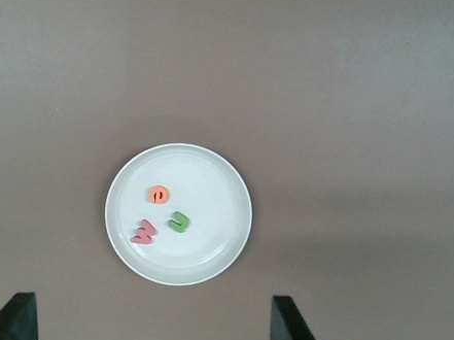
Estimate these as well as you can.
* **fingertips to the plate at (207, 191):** 15.4 in
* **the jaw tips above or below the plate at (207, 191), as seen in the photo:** below
